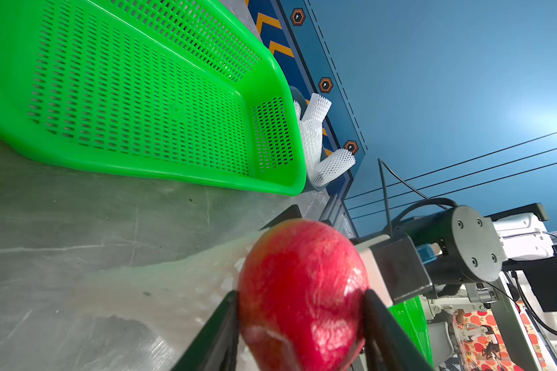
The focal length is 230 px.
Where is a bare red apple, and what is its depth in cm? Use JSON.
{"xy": [303, 275], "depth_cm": 8.5}
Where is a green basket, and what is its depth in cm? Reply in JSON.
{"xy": [127, 80], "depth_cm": 28.8}
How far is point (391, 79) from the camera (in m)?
0.646
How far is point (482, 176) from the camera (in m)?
0.641
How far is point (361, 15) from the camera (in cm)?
62.4
